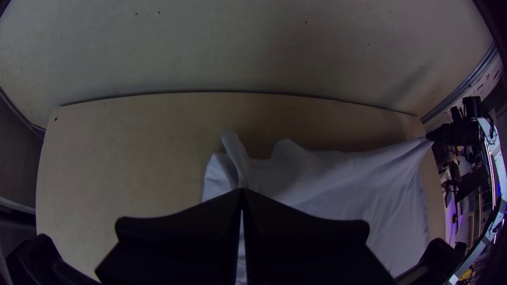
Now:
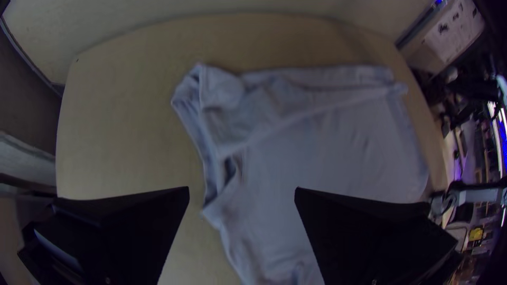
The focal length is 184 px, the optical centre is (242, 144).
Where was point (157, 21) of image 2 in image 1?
[170, 83]
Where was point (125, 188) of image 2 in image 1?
out of view
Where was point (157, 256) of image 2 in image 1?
on the gripper
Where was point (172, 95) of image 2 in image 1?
hidden
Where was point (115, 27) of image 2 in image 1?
[107, 79]
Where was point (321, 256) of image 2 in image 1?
on the gripper
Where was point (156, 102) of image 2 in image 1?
hidden
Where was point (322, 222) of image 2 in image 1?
on the gripper
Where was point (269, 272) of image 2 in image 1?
out of view
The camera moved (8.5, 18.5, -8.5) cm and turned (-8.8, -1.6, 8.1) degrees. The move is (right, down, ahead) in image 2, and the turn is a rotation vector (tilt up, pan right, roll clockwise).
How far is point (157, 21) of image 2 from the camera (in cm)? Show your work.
In image 1: (170, 83)
Lens distortion: too large to triangulate
Estimated depth ~ 34.9 cm
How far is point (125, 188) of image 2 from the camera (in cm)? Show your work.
In image 1: out of view, so can't triangulate
Estimated depth ~ 23.8 cm
